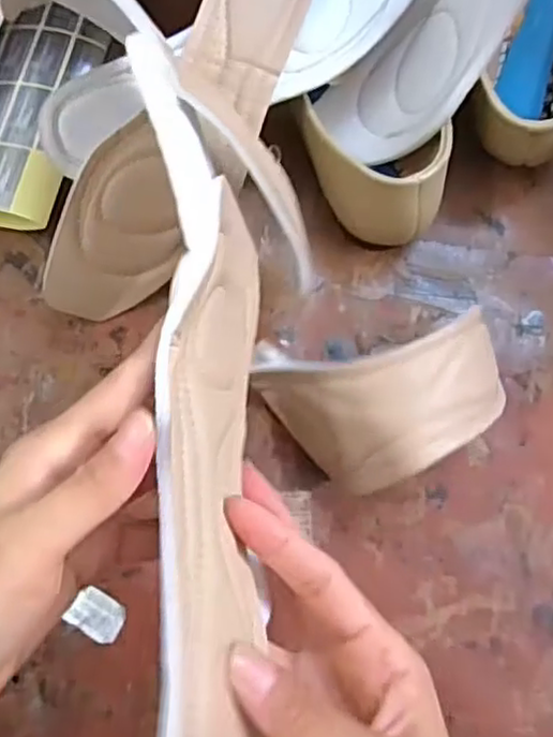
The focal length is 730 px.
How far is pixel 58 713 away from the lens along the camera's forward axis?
1.227 feet

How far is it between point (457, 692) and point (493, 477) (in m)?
0.106

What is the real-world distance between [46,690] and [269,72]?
1.082ft

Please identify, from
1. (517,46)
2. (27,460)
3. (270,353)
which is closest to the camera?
(27,460)

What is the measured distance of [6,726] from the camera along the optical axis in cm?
36.7

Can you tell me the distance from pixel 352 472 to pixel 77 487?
16.6 cm

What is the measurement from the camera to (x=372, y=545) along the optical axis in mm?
400

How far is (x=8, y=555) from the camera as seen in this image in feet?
0.707

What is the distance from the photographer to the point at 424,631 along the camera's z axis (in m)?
0.390

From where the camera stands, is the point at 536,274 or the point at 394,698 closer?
the point at 394,698

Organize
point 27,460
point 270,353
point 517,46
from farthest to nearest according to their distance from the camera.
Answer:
point 517,46, point 270,353, point 27,460

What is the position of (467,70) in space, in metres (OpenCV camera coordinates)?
(0.099, -0.154, 0.370)

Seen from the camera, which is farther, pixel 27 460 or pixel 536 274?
pixel 536 274

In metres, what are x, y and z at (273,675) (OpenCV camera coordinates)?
(-0.001, 0.097, 0.247)

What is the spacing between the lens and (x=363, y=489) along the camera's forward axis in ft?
1.190

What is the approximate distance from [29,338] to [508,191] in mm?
296

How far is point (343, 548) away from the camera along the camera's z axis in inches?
15.66

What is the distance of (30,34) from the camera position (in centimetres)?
42.1

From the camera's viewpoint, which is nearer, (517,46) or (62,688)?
(62,688)

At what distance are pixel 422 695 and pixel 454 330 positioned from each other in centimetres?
16.2

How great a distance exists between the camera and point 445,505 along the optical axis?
40.6cm

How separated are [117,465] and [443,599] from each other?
0.224 m

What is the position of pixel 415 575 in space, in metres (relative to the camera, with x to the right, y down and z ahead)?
(0.071, 0.105, 0.398)
